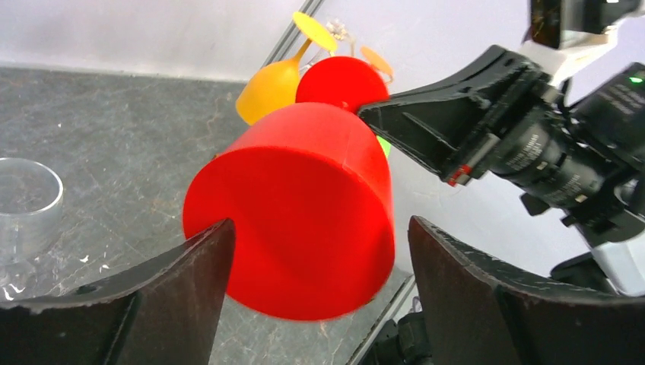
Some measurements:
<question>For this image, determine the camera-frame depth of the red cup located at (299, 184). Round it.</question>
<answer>0.11 m</answer>
